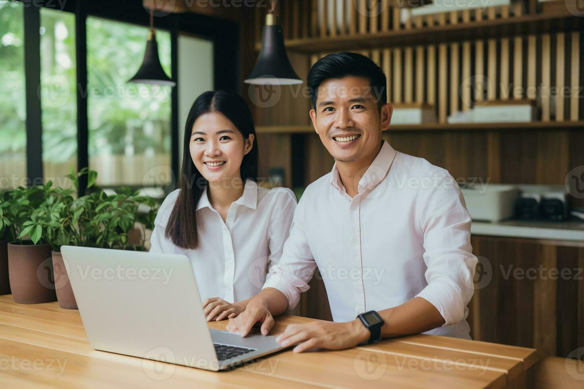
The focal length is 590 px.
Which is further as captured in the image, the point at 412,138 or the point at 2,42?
the point at 412,138

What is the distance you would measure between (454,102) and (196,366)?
2.78 m

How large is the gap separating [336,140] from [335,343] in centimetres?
73

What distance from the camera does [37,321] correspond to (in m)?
1.54

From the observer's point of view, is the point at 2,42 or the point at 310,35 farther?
the point at 310,35

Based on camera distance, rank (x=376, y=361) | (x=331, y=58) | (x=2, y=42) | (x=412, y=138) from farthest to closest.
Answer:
(x=412, y=138)
(x=2, y=42)
(x=331, y=58)
(x=376, y=361)

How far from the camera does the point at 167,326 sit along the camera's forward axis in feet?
3.68

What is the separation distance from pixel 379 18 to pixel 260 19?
979 millimetres

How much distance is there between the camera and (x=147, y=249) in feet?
6.93

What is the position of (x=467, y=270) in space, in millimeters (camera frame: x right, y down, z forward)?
(427, 186, 1442)

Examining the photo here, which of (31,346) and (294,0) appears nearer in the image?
(31,346)

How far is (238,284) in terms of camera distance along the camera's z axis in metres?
2.02

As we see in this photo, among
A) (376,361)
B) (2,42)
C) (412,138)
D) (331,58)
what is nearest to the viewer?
(376,361)

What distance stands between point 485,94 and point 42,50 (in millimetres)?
2488

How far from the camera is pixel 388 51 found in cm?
375

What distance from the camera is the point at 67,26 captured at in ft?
11.2

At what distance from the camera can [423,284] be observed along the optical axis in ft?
5.66

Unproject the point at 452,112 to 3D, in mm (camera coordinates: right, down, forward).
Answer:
(948, -484, 3506)

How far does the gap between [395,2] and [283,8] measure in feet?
4.14

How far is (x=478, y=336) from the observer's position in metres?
2.98

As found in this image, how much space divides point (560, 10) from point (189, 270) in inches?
103

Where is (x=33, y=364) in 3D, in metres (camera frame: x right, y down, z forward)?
(-0.51, 0.34, 1.18)

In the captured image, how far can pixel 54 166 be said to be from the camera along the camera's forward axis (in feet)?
11.4
